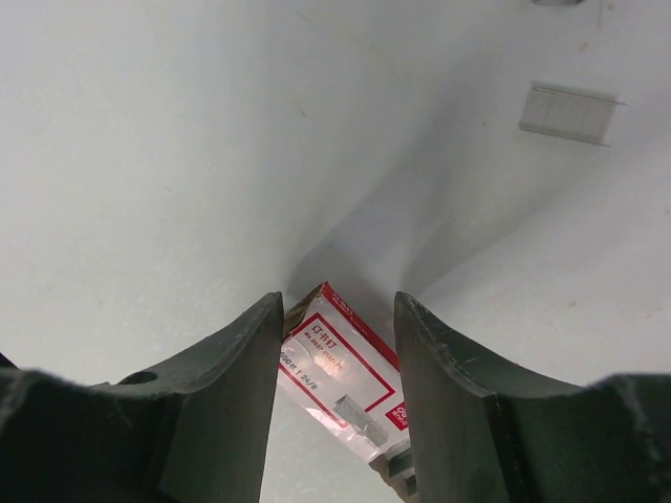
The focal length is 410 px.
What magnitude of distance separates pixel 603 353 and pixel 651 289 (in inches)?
1.12

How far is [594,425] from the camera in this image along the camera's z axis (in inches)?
1.46

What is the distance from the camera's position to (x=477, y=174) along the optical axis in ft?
0.444

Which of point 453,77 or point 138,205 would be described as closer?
point 453,77

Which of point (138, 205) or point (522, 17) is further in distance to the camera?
point (138, 205)

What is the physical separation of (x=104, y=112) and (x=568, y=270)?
0.562 ft

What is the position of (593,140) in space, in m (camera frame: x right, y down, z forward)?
(0.080, -0.036, 0.129)

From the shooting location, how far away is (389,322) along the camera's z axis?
0.510 ft

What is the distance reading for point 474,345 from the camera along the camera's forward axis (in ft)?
0.306

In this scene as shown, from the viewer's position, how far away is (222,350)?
3.54 inches

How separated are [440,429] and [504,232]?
82 mm

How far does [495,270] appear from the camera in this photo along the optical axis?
14.5 centimetres

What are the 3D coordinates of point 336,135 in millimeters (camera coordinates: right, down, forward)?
(-1, -39, 136)

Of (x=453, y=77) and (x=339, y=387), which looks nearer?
(x=453, y=77)

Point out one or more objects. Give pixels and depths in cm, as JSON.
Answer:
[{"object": "small box", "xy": [341, 368], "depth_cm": 15.2}]

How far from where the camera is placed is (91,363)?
176mm

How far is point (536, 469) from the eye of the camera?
4.8cm

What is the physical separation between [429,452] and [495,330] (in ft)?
0.242
